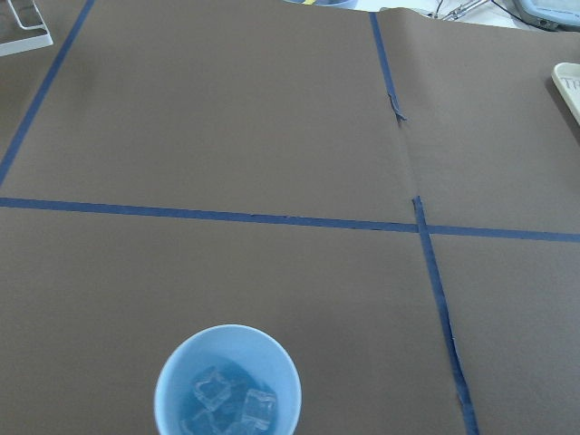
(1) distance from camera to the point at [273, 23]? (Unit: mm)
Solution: 592 millimeters
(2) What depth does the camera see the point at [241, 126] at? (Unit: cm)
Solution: 46.5 centimeters
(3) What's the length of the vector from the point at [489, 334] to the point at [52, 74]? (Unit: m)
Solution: 0.526 meters
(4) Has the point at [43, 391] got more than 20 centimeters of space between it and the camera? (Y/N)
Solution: Y
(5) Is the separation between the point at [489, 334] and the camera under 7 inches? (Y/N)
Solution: N
